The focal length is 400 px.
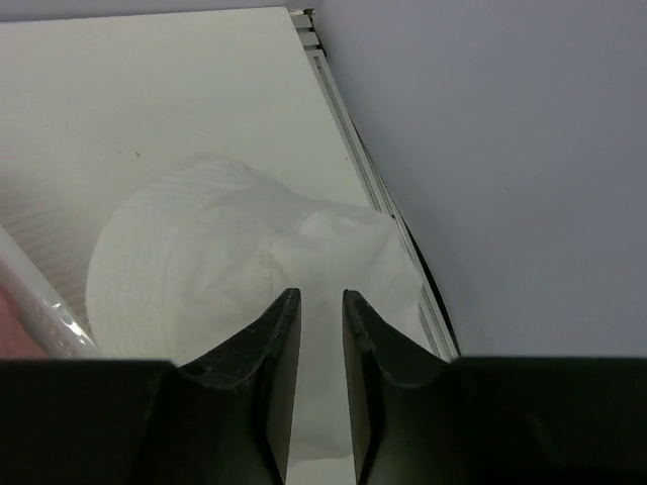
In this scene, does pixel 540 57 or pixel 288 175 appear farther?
pixel 288 175

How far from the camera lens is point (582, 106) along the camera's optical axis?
0.35 metres

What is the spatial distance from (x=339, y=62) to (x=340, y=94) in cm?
5.5

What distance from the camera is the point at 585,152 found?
14.05 inches

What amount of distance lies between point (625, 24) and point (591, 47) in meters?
0.03

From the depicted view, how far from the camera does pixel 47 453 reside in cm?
2.9

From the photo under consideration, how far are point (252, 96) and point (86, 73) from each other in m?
0.19

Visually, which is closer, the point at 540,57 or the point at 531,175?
the point at 540,57

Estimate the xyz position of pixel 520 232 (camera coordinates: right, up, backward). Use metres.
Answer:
(0.222, 0.009, -0.441)

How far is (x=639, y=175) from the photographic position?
0.33 meters

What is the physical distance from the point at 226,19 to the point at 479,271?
0.47m

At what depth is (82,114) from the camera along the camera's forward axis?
0.42m

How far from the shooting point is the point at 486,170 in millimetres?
452

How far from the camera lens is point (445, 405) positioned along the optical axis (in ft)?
0.13

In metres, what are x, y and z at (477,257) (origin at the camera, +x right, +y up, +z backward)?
(0.199, -0.020, -0.506)

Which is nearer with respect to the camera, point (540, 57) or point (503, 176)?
point (540, 57)

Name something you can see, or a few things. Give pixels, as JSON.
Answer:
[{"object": "whitish soft fabric hat", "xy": [191, 262]}]

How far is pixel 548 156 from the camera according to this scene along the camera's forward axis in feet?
1.27
